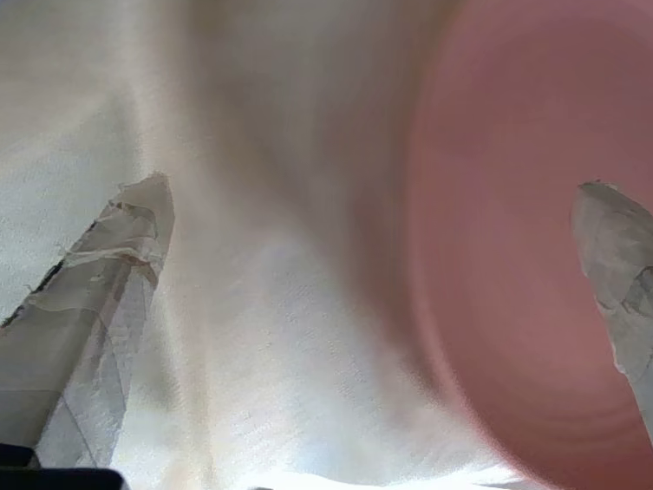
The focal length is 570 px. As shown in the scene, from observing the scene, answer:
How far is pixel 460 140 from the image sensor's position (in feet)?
0.589

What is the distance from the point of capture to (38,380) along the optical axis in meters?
0.076

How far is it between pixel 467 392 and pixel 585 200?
0.088 m

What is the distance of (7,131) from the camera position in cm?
12.9

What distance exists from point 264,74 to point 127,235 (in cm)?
6.6

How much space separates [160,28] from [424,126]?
79 mm

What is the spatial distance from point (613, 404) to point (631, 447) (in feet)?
0.051

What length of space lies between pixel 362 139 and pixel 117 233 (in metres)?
0.080

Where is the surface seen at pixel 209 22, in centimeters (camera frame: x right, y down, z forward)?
(-3.0, -5.7, 14.3)

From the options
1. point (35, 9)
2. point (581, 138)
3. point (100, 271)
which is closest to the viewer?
point (100, 271)

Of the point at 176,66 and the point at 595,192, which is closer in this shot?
the point at 595,192

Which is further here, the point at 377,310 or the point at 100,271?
the point at 377,310

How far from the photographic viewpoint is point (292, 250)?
0.534 feet

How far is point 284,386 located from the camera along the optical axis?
17.5cm

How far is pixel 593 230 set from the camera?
0.111m

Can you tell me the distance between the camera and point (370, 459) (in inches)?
7.48

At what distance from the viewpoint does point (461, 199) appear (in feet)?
0.600

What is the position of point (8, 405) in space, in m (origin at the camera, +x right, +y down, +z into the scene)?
(-0.041, 0.021, 0.073)

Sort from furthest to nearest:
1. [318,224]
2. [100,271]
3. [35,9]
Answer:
[318,224], [35,9], [100,271]

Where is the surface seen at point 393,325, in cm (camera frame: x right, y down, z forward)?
(2.1, 2.5, 17.6)

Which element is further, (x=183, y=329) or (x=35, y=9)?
(x=183, y=329)

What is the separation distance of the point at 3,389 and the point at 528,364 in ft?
0.554

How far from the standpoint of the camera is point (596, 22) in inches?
7.88
